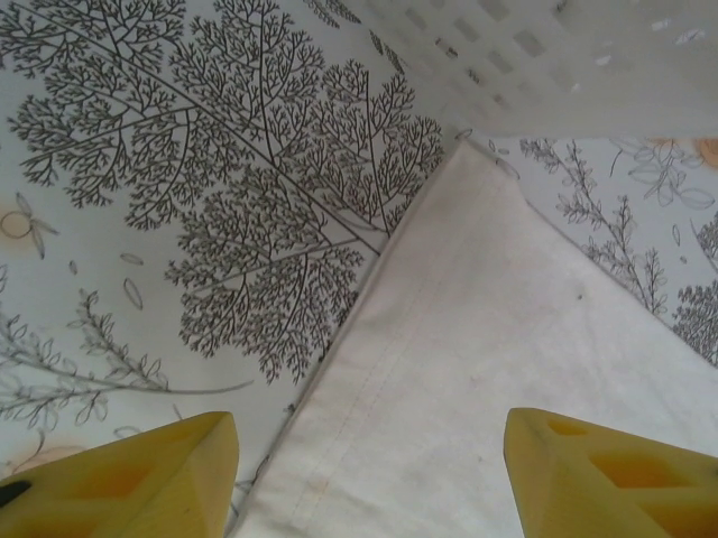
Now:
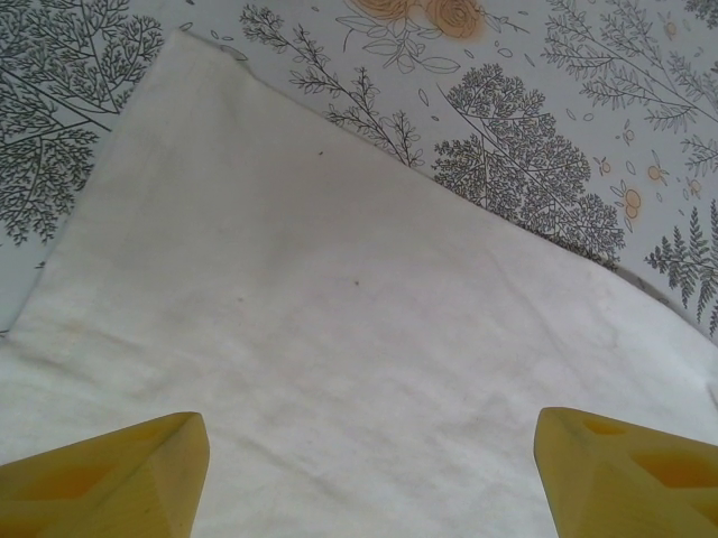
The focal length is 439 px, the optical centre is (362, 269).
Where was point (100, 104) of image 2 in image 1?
[370, 220]
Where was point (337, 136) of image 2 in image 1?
[591, 274]
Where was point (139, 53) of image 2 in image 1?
[416, 161]
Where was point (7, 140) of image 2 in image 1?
[273, 257]
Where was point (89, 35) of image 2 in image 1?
[369, 136]
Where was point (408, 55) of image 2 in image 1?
[669, 185]
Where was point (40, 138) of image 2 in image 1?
[306, 256]
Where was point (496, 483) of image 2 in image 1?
out of view
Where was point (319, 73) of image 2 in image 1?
[584, 199]
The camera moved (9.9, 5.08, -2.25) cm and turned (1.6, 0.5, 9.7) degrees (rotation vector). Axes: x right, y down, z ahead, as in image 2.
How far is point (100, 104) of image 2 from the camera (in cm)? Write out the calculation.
Same point in image 1: (370, 220)
Lens distortion: small
With the camera's turn undone = (370, 220) rotated by (-1.6, -0.5, -9.7) degrees = (359, 232)
Parallax in x = 359 − 100 = 259 px
Pixels from centre = 359 − 362 = -3 px
Depth = (focal length × move right − pixels from centre × move ahead) ÷ parallax = (439 × 9.9 − (-3) × (-2.25)) ÷ 259 = (4346.1 − 6.75) ÷ 259 = 4339.35 ÷ 259 = 16.8 cm
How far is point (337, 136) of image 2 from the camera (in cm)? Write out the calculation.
Same point in image 1: (591, 274)
Lens distortion: small
With the camera's turn undone = (591, 274) rotated by (-1.6, -0.5, -9.7) degrees = (585, 248)
Parallax in x = 585 − 337 = 248 px
Pixels from centre = 585 − 362 = 223 px
Depth = (focal length × move right − pixels from centre × move ahead) ÷ parallax = (439 × 9.9 − 223 × (-2.25)) ÷ 248 = (4346.1 − (-501.75)) ÷ 248 = 4847.85 ÷ 248 = 19.5 cm
